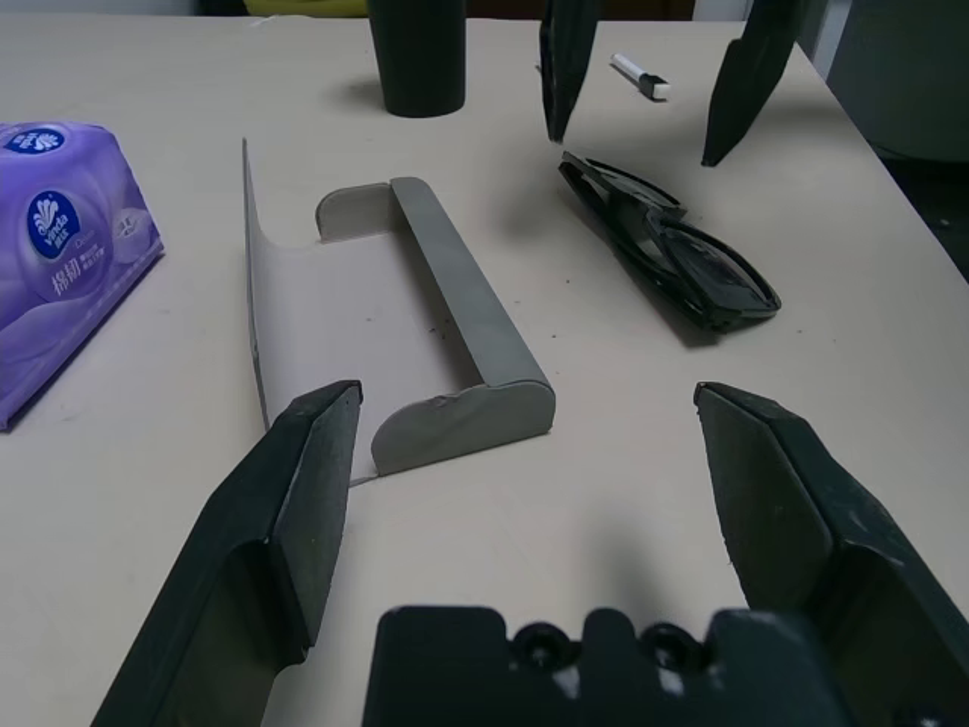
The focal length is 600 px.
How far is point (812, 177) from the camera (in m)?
0.324
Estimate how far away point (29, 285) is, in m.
0.203
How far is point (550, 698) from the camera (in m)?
0.053
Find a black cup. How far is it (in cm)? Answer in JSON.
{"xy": [418, 55], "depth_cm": 39.9}
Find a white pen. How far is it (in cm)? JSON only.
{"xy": [639, 76], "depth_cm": 46.4}
